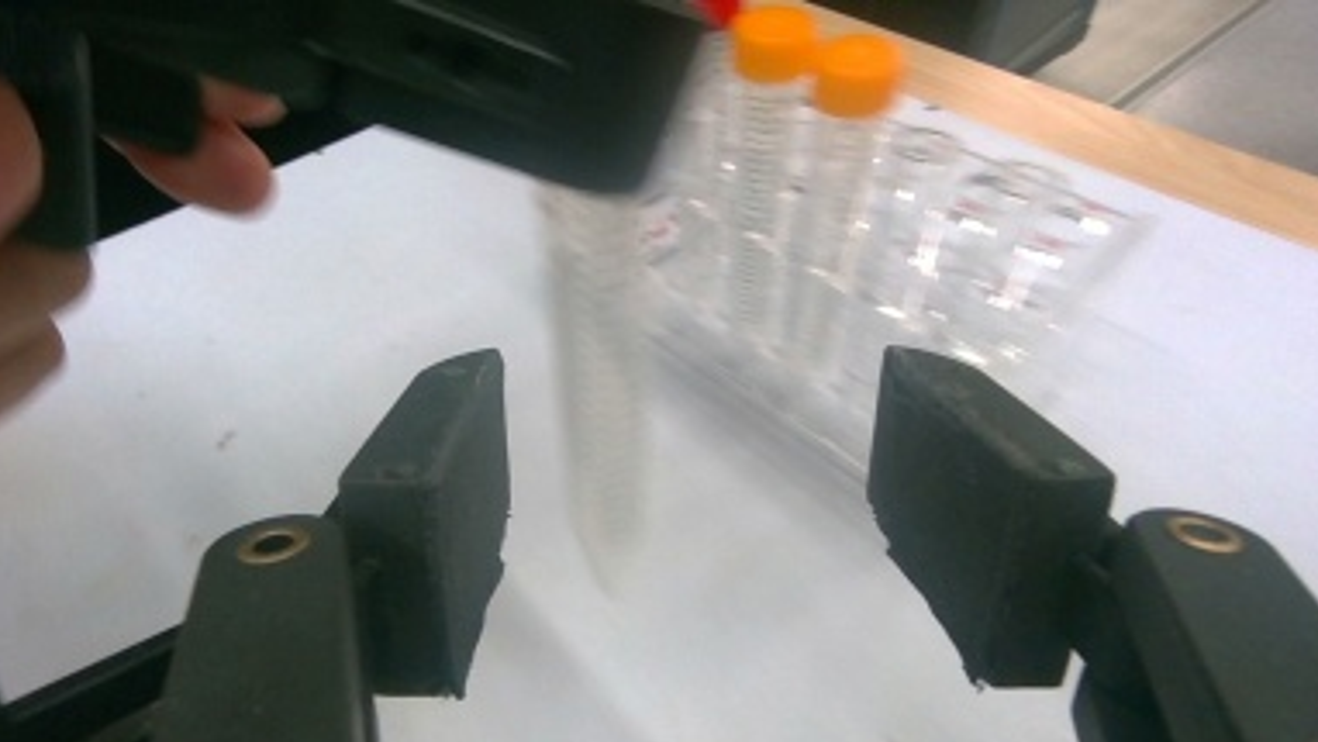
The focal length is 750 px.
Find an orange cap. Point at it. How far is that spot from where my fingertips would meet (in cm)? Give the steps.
Where the fingertips would meet: pixel (696, 457), depth ≈ 11.2 cm
Orange cap: pixel (860, 60), depth ≈ 17.0 cm
Ahead = object depth - fingertip depth = 17.0 - 11.2 = 5.8 cm
Right of the fingertips ≈ 4.2 cm
Down from the fingertips ≈ -8.7 cm
Straight-line distance = sqrt(ahead^2 + right^2 + down^2) = sqrt(5.8^2 + 4.2^2 + (-8.7)^2) = 11.3 cm
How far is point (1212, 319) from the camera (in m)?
0.282
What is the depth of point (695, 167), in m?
0.234
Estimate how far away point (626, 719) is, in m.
0.196
